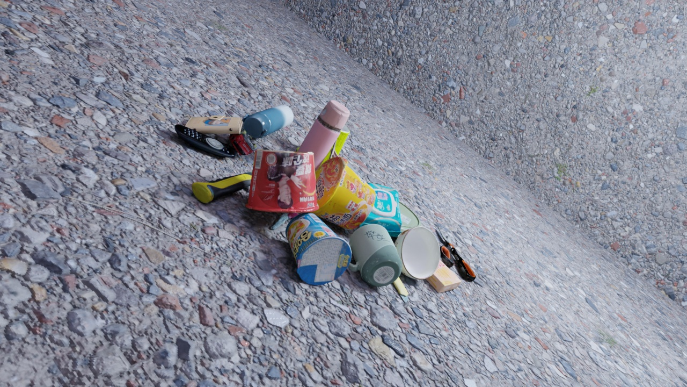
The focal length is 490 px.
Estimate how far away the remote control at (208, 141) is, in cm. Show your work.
Opposite edges: (175, 129), (234, 156)
True size parallel to the image plane ≈ 13.6 cm
Apparent size = √((234 - 175)² + (156 - 129)²) = 65 px
Distance = focal length · true size / apparent size = 490 · 13.6 / 65 = 102.5 cm
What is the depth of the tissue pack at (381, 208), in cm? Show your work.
Opposite edges: (397, 191), (389, 235)
True size parallel to the image plane ≈ 10.0 cm
Apparent size = √((397 - 389)² + (235 - 191)²) = 45 px
Distance = focal length · true size / apparent size = 490 · 10.0 / 45 = 108.9 cm
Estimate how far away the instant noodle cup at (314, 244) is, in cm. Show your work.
Opposite edges: (313, 213), (313, 285)
True size parallel to the image plane ≈ 12.6 cm
Apparent size = 285 - 213 = 72 px
Distance = focal length · true size / apparent size = 490 · 12.6 / 72 = 85.8 cm
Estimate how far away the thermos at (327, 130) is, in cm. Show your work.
Opposite edges: (347, 108), (314, 165)
True size parallel to the image plane ≈ 15.7 cm
Apparent size = √((347 - 314)² + (165 - 108)²) = 66 px
Distance = focal length · true size / apparent size = 490 · 15.7 / 66 = 116.6 cm
